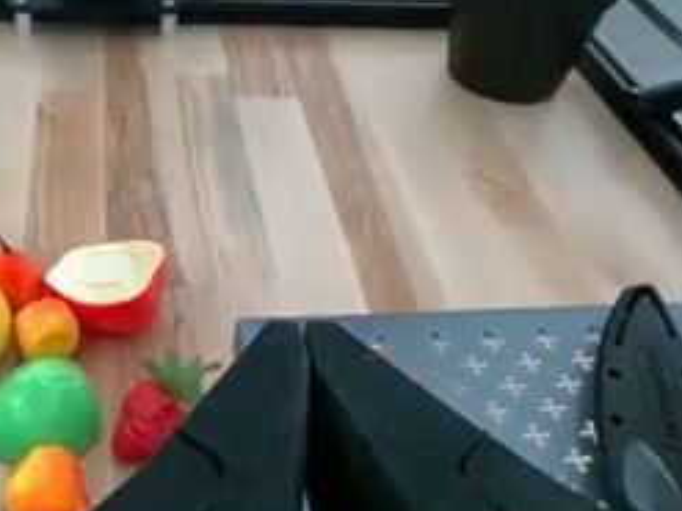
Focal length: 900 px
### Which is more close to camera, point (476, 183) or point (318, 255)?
Point (318, 255).

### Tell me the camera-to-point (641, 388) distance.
24.4 cm.

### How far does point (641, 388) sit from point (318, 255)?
26.7 cm.

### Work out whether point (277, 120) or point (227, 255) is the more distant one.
Point (277, 120).

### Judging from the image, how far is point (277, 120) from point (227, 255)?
14.5 cm.

